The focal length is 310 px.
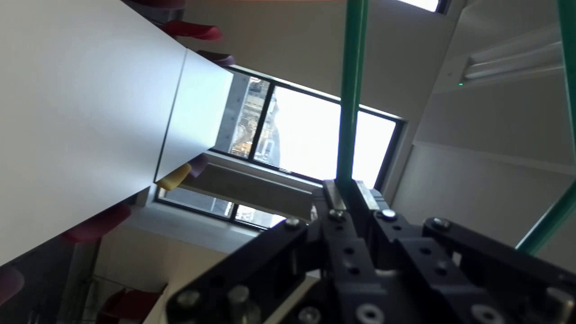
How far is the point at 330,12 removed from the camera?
3468 millimetres

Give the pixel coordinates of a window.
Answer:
(306, 131)

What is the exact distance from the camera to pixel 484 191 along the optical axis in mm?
1615

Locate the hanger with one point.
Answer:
(351, 90)

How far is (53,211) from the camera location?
92.2 centimetres

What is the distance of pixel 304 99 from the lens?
377.8 centimetres

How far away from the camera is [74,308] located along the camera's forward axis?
3.015 m

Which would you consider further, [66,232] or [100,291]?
[100,291]

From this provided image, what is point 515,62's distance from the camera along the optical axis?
1.648 metres

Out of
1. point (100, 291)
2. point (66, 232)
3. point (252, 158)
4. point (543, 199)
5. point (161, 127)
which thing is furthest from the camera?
point (252, 158)

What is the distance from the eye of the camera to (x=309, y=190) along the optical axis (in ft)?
12.118

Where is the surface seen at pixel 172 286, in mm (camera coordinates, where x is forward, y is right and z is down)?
(3192, -1152, 1299)

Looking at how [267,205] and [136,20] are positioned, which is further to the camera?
[267,205]

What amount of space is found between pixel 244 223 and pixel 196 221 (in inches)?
25.98

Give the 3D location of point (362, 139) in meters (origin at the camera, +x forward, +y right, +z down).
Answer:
(3.830, 0.989, -0.278)

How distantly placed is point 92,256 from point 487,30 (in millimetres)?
3856

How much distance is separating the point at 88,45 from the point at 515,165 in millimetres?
1772

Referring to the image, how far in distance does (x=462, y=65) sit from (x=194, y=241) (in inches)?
113.34

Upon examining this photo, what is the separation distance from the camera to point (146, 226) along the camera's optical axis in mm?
3262
